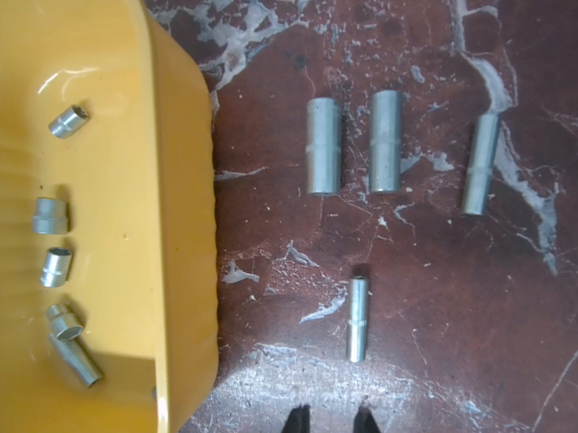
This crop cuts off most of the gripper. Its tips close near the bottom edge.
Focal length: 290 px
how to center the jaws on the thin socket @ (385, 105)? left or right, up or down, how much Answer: 28 millimeters to the right, 85 millimeters up.
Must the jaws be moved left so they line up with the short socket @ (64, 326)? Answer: Yes.
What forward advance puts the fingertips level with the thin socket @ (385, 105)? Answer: 106 millimeters.
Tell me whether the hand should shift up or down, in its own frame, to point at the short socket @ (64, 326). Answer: Down.
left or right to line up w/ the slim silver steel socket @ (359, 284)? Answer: Right.
